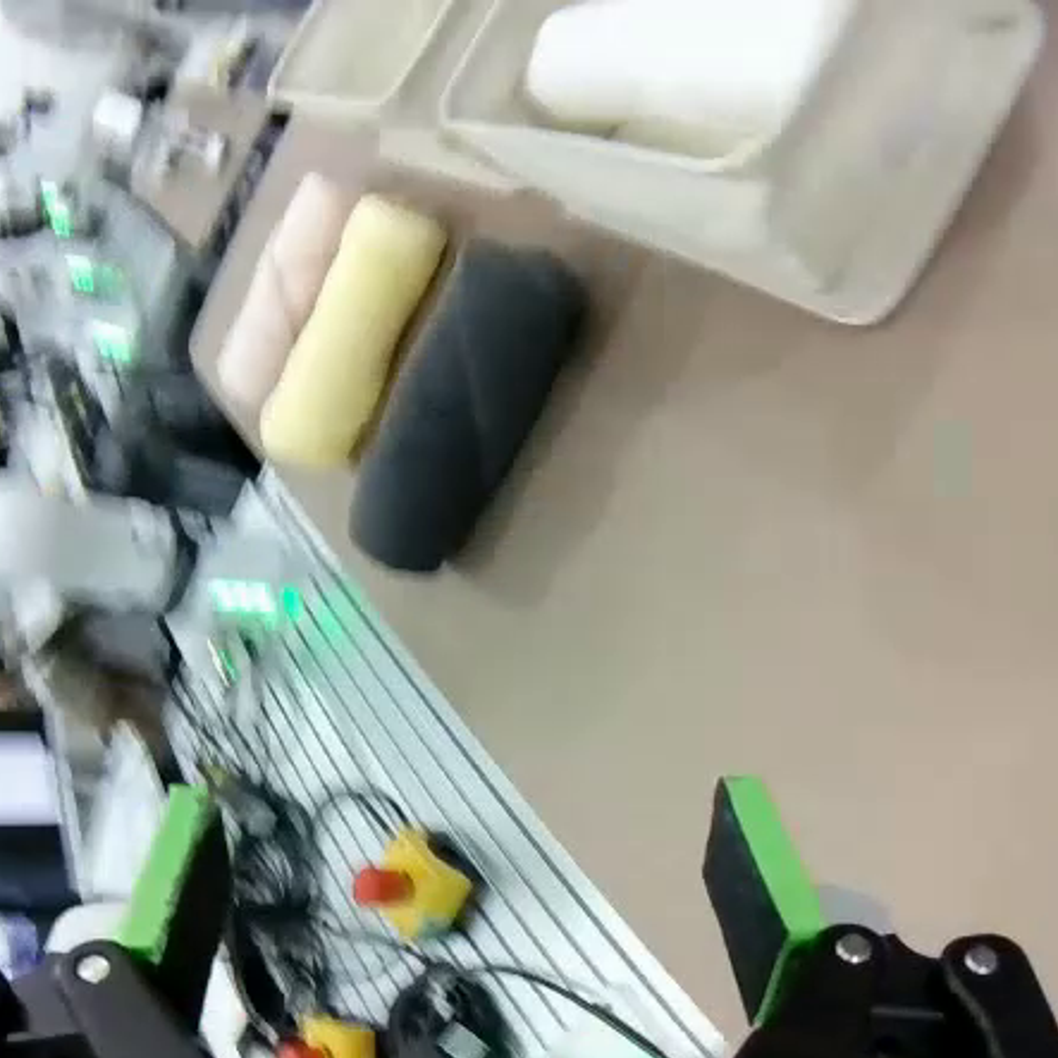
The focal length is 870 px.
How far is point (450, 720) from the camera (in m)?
0.798
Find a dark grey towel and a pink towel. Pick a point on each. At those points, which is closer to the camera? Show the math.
Dark grey towel: pixel (493, 345), depth ≈ 49.4 cm
Pink towel: pixel (302, 244), depth ≈ 74.8 cm
Compare the depths: 49.4 < 74.8
Answer: dark grey towel
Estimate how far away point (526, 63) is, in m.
0.489
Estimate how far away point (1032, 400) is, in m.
0.314
